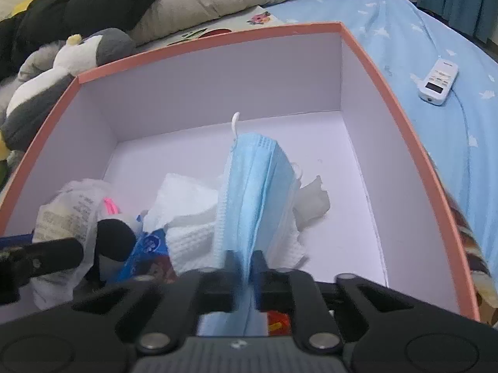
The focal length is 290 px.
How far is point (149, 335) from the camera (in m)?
0.062
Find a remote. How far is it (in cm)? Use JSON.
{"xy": [435, 87], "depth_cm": 32.0}
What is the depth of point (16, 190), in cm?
19.9
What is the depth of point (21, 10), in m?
1.108
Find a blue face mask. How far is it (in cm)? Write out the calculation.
Location: (256, 197)
Edges: (214, 231), (277, 245)
Size in the image = sqrt((277 - 214)^2 + (245 - 231)^2) = 65 px
True size: about 4.1 cm
Depth = focal length * true size / size in the image = 290 * 4.1 / 65 = 18.3 cm
